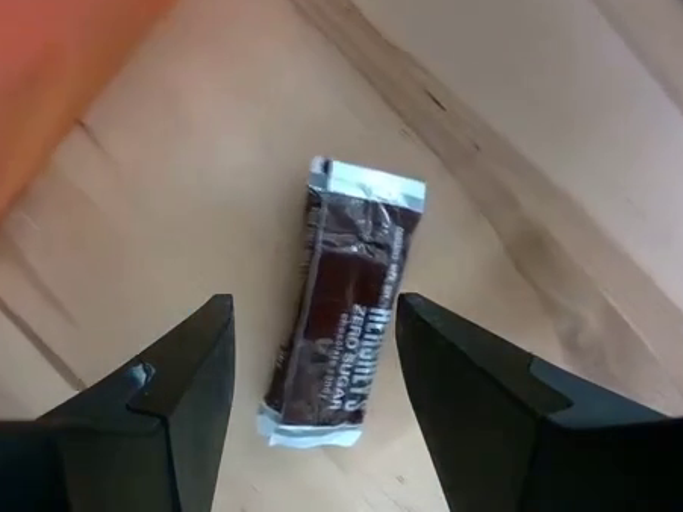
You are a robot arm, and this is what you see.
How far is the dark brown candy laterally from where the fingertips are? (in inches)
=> 0.2 to the right
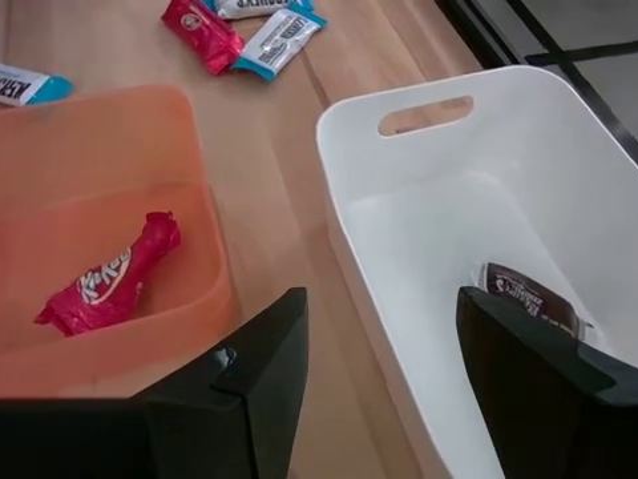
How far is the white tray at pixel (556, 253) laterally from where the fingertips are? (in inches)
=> 4.3 to the right
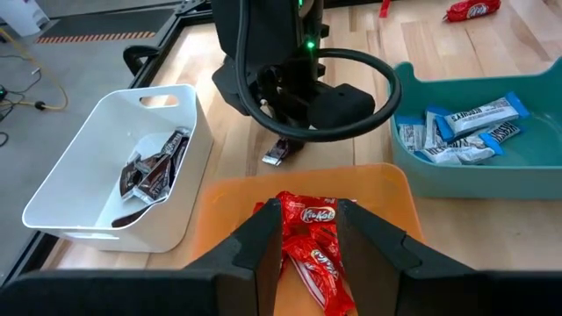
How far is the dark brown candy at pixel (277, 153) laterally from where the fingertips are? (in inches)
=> 0.8 to the left
